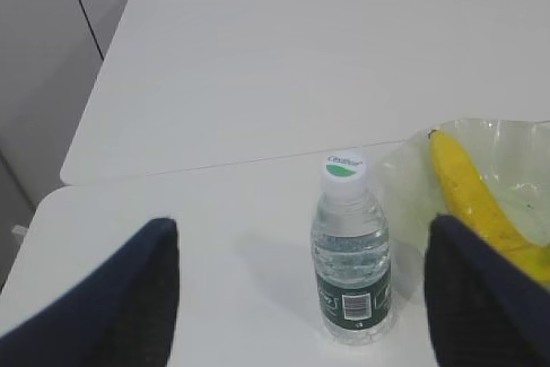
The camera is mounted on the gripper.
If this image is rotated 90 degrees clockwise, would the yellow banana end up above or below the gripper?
below

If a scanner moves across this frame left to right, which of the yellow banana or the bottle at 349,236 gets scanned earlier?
the bottle

